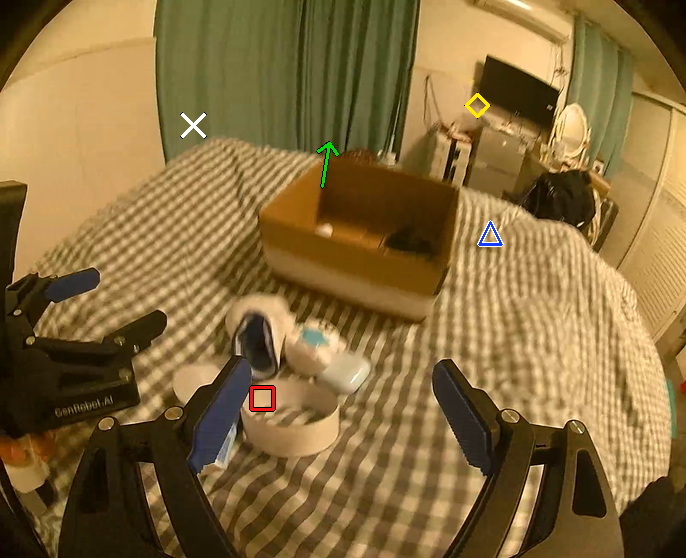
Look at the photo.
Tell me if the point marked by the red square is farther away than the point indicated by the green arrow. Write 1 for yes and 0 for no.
0
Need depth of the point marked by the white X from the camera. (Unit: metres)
Roughly 0.86 m
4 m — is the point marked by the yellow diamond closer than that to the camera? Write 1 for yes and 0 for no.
1
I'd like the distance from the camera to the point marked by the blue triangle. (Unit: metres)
Roughly 0.41 m
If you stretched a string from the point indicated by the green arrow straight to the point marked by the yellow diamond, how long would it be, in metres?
Roughly 1.39 m
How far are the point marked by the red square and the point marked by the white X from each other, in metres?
Roughly 1.19 m
